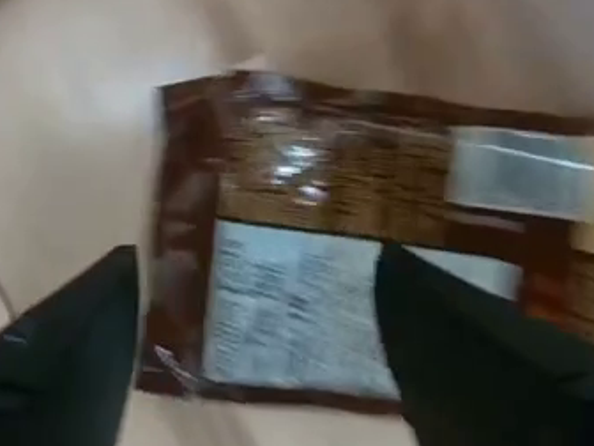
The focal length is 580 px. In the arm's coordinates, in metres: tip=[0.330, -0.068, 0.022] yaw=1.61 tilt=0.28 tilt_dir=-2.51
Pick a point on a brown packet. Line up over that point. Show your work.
Brown packet: pixel (577, 213)
Where the gripper would land: (275, 253)
Error right in the image ~ 0.061 m
Error up in the image ~ 0.011 m
Image right, in the arm's axes = (cos(yaw), sin(yaw)) = (cos(1.61), sin(1.61)) = (-0.039, 0.999)
Image up, in the arm's axes = (-sin(yaw), cos(yaw)) = (-0.999, -0.039)
Move = error right * image right + error up * image up = 0.061 * (-0.039, 0.999) + 0.011 * (-0.999, -0.039) = (-0.013, 0.061) m
Target = tip + move = (0.330, -0.068) + (-0.013, 0.061) = (0.317, -0.007) m
Length of the move = sqrt((-0.013)**2 + 0.061**2) = 0.062 m
Already lined up (within 0.02 m)? 0.062 >= 0.02, so no
